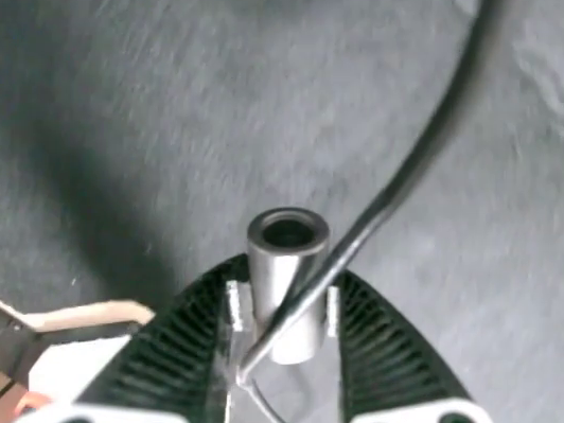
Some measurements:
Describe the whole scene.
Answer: A shiny, hollow metal cylinder sits between the two dark, ridged fingers of a gripper, above a mottled grey surface. A dark cable curves down from the top right and passes in front of the cylinder. At the lower left is part of an object with a tan edge and a white area, and a dark shadow falls across the surface on the left.
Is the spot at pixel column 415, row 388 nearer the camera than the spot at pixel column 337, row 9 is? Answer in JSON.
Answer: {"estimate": true}
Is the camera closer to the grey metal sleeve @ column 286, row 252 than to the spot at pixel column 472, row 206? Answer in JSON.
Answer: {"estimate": true}
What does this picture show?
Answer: It shows a gripper's dark ridged fingers on either side of a hollow silver cylinder, with a dark cable crossing in front and a grey surface behind.
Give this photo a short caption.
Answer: Gripper around a metal cylinder
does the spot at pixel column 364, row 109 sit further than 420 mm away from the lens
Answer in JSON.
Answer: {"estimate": false}
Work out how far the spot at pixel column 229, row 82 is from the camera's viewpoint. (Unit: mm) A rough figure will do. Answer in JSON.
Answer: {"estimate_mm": 203}
